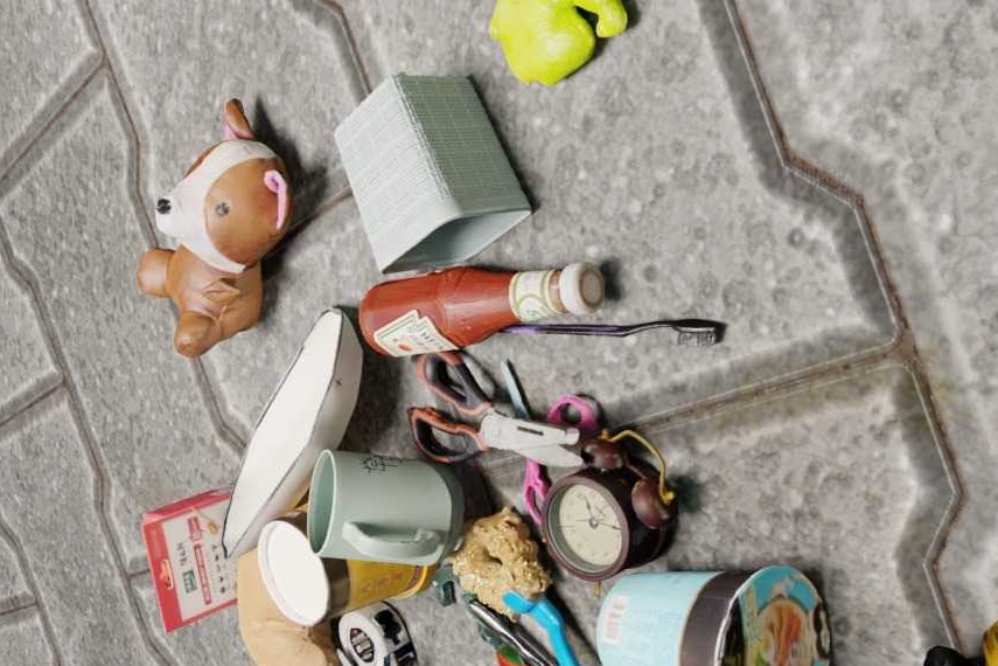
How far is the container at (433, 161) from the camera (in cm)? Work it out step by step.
Opposite edges: (401, 73), (463, 262)
Actual span ≈ 14.0 cm
Apparent span = √((463 − 401)² + (262 − 73)²) = 199 px
Focal length ≈ 1070 px
Distance = focal length × actual span / apparent span = 1070 × 14.0 / 199 = 75.3 cm
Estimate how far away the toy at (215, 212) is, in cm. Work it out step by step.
Opposite edges: (249, 122), (177, 352)
Actual span ≈ 20.7 cm
Apparent span = √((249 − 177)² + (352 − 122)²) = 241 px
Distance = focal length × actual span / apparent span = 1070 × 20.7 / 241 = 91.9 cm
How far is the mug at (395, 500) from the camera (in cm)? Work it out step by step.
Opposite edges: (307, 507), (464, 507)
Actual span ≈ 12.0 cm
Apparent span = 464 − 307 = 157 px
Distance = focal length × actual span / apparent span = 1070 × 12.0 / 157 = 81.8 cm
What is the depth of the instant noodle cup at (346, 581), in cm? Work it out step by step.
Opposite edges: (261, 533), (414, 594)
Actual span ≈ 14.0 cm
Apparent span = √((414 − 261)² + (594 − 533)²) = 165 px
Distance = focal length × actual span / apparent span = 1070 × 14.0 / 165 = 90.8 cm
